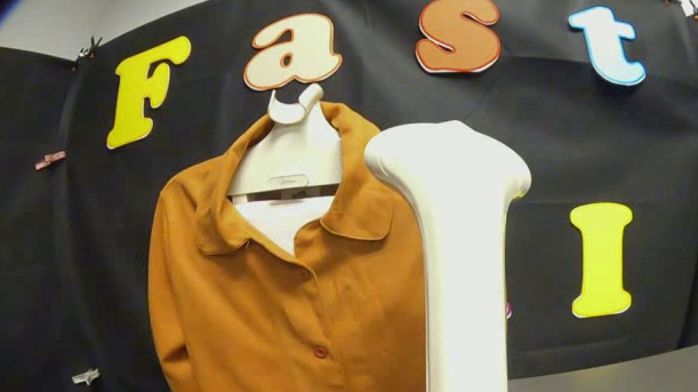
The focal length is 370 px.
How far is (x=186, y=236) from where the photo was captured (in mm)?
422

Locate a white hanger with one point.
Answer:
[291,159]

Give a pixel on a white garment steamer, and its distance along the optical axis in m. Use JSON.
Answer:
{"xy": [460, 308], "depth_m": 0.110}

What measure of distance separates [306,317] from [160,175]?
68.4cm

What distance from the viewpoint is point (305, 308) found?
38.1 cm

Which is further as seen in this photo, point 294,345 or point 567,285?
point 567,285

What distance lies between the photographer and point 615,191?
700mm

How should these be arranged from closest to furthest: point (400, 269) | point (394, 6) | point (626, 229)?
point (400, 269) → point (626, 229) → point (394, 6)

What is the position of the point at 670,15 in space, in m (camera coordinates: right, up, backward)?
(0.836, 0.692, -0.675)

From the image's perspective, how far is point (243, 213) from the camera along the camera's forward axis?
0.41 metres

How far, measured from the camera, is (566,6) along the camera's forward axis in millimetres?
726

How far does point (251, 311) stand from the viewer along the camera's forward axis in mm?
396

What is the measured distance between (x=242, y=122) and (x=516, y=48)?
2.118 ft

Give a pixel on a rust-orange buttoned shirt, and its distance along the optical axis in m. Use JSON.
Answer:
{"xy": [279, 329], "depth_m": 0.388}

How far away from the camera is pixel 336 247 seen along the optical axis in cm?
38.2

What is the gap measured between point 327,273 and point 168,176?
66.3 cm

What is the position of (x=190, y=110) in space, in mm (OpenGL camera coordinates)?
(-414, 253, -862)

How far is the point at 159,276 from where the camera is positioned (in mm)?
424

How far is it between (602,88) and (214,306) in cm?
90.5

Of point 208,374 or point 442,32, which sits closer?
point 208,374
